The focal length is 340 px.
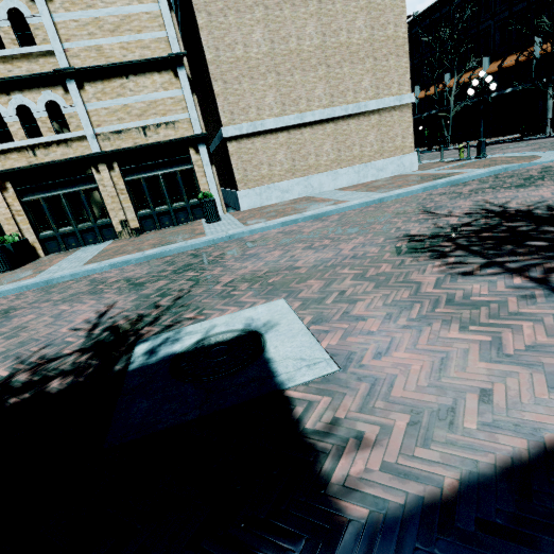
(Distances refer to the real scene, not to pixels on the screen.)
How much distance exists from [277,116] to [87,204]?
8.88 metres

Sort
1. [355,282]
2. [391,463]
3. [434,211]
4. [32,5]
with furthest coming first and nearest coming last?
[32,5] > [434,211] > [355,282] > [391,463]

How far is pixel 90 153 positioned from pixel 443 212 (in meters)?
13.0

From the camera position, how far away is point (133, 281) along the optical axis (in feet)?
25.7

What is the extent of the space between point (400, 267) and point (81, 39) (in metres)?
14.7

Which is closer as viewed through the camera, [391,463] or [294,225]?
[391,463]

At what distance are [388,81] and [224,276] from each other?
14544mm

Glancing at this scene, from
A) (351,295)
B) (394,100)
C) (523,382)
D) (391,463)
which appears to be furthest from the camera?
(394,100)

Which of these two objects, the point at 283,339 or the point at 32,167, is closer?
the point at 283,339

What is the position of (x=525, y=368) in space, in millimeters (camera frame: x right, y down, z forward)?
(1926, 711, 2494)

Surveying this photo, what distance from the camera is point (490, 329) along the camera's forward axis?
121 inches

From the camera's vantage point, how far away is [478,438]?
2.01 meters

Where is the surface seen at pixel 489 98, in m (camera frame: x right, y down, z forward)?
(19.71, -16.46, 31.39)

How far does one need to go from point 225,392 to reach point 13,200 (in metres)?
15.1

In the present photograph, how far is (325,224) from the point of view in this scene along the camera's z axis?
9526 millimetres

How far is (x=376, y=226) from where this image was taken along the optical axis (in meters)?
8.01

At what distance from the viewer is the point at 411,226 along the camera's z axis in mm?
7335

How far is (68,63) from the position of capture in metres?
13.2

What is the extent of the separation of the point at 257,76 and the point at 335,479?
16.1 meters

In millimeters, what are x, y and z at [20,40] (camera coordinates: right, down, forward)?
(-8992, -8279, 12959)

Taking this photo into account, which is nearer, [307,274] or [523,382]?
[523,382]

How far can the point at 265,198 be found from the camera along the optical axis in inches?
633

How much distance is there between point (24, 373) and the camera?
4404 mm
